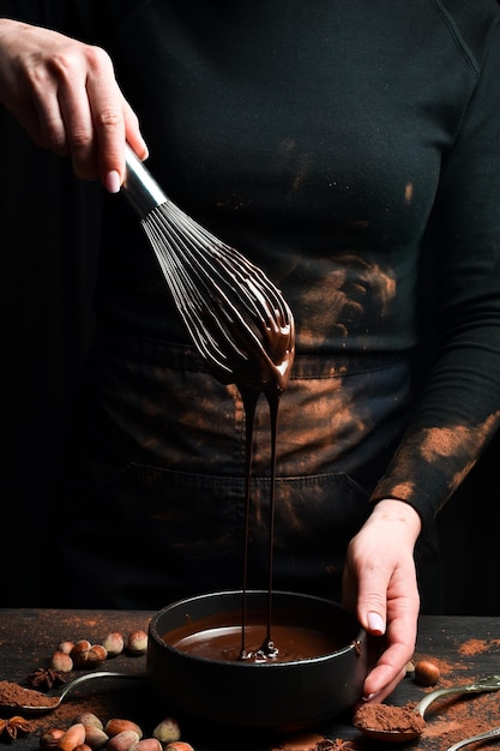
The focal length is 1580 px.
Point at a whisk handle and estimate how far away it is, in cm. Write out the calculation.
Position in the image: (140, 185)
Edge pixels: (125, 145), (151, 210)
Apparent size = sqrt((151 - 125)**2 + (210 - 145)**2) = 70 px
Real size ~ 5.9 cm
Depth = focal length * real size / apparent size = 1580 * 5.9 / 70 = 133.2 cm
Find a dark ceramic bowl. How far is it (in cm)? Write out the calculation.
Position in the image: (255, 680)
Edge pixels: (148, 659), (366, 666)
Apparent size = sqrt((366 - 148)**2 + (666 - 659)**2) = 218 px
Real size ~ 16.8 cm
Depth = focal length * real size / apparent size = 1580 * 16.8 / 218 = 121.8 cm
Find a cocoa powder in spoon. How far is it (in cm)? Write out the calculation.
Position in the image: (389, 719)
Edge pixels: (354, 715), (425, 721)
Apparent size = sqrt((425 - 354)**2 + (721 - 715)**2) = 71 px
Real size ~ 5.5 cm
Depth = focal length * real size / apparent size = 1580 * 5.5 / 71 = 122.4 cm
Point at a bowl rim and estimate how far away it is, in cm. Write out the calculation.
Position in the image: (252, 664)
Edge pixels: (149, 628), (365, 635)
Apparent size = sqrt((365 - 149)**2 + (635 - 628)**2) = 216 px
Real size ~ 17.0 cm
Depth = focal length * real size / apparent size = 1580 * 17.0 / 216 = 124.4 cm
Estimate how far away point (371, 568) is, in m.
1.37
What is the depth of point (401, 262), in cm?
170.2
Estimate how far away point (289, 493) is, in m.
1.63
